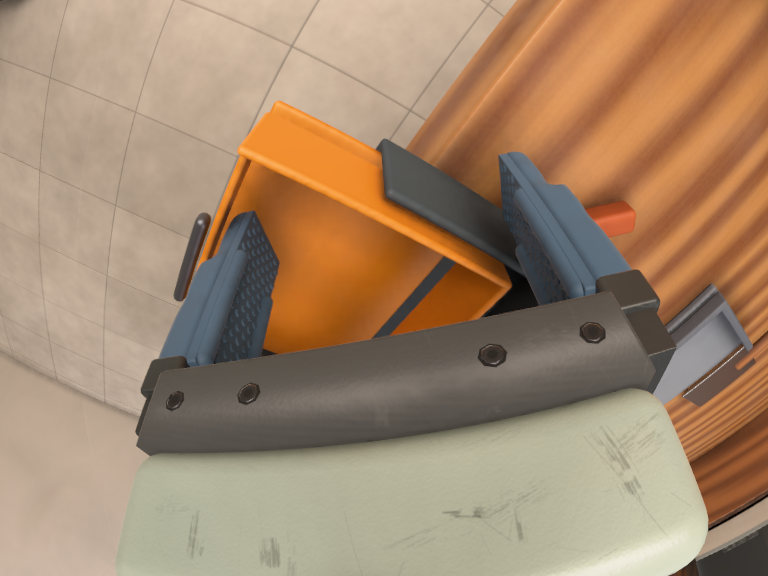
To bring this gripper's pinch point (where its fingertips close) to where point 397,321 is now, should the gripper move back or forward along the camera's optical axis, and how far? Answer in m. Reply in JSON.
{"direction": "forward", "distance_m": 0.074}

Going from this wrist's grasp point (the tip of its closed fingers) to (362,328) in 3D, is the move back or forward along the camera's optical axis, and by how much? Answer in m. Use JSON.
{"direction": "forward", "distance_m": 0.070}

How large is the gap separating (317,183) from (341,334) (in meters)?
0.128

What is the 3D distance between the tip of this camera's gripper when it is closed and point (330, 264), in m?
0.050

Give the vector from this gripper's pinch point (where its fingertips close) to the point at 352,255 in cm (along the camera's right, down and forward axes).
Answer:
(-1.4, 1.5, 3.6)

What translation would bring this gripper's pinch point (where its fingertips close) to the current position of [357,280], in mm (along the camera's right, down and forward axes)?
(-12, 26, 46)

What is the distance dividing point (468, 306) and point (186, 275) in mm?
118

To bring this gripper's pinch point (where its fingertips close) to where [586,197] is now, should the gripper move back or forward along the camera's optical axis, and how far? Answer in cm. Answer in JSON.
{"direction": "forward", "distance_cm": 2.7}

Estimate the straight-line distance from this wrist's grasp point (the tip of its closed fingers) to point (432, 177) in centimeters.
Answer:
2.5

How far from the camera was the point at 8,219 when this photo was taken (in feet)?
2.957

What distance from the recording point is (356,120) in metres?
0.836

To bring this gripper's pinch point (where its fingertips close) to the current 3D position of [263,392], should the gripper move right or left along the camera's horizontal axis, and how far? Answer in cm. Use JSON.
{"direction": "left", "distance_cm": 2.0}

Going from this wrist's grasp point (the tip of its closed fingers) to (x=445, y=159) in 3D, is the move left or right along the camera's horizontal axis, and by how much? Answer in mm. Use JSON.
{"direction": "right", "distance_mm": 28}

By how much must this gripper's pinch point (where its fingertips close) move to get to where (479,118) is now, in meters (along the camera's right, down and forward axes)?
(0.041, -0.041, 0.001)

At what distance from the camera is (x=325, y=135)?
146 mm

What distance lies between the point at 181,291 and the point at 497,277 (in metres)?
0.132

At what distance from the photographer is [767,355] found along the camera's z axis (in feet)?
1.007

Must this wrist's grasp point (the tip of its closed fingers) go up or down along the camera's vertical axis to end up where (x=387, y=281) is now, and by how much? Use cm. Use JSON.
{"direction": "down", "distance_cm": 2.7}

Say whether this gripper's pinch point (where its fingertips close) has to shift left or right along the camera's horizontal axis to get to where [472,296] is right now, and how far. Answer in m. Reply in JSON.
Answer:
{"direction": "right", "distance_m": 0.036}

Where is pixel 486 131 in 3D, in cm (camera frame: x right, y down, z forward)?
(4.4, -6.7, 15.6)
